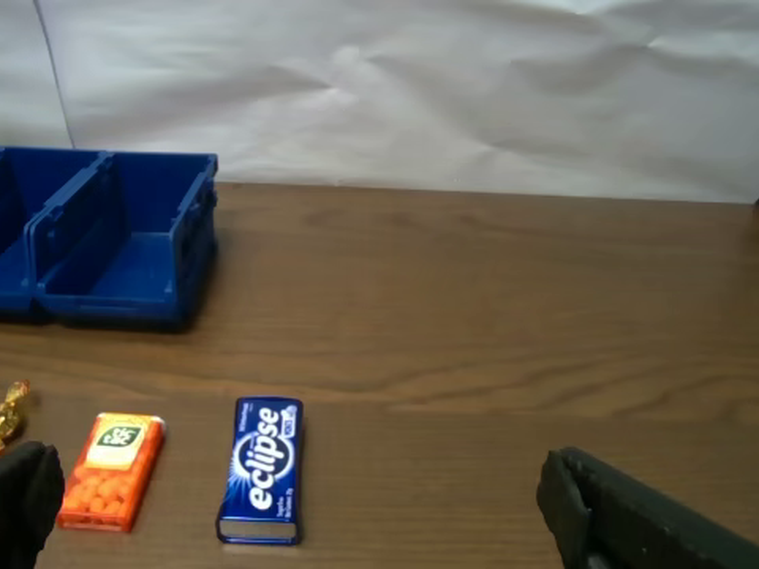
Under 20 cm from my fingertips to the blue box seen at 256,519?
yes
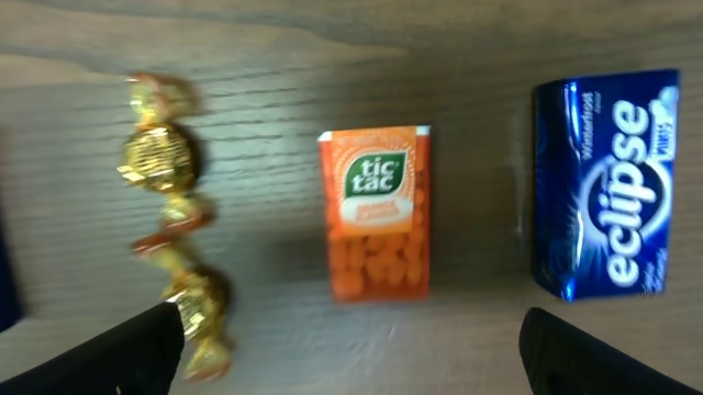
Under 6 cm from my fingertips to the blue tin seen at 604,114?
no
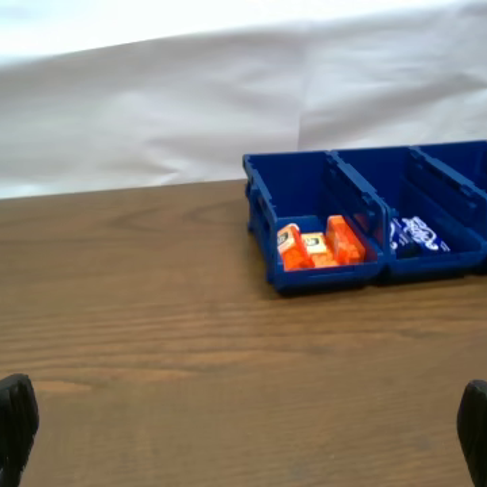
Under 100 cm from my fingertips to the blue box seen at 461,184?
yes
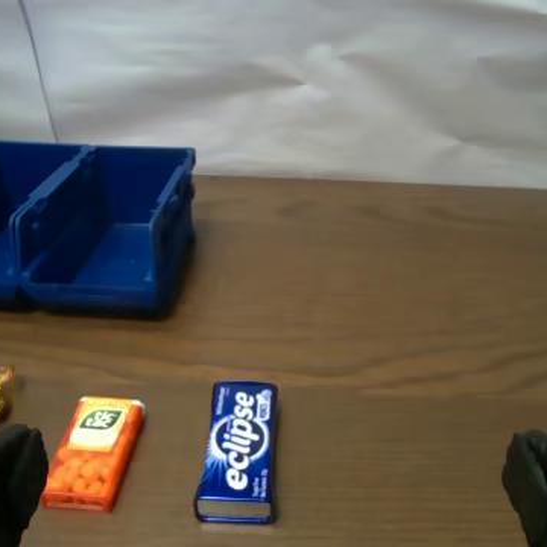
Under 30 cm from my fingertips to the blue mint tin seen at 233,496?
yes
